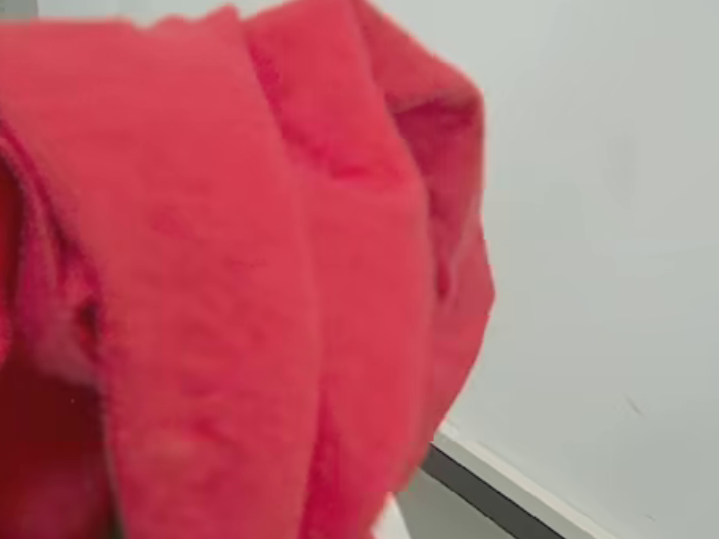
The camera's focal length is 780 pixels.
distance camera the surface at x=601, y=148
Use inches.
Looks like 23.7 inches.
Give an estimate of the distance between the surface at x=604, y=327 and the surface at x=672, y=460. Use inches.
It comes to 4.6 inches.
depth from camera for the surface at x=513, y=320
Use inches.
27.6 inches.
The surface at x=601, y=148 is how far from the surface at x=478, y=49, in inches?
Estimated: 5.0 inches.
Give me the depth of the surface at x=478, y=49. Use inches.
It's roughly 25.5 inches from the lens.
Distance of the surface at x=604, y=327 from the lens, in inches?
It's roughly 25.3 inches from the lens.
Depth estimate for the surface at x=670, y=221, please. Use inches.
22.9 inches, roughly.
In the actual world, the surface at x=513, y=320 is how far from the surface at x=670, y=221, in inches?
Estimated: 6.5 inches.
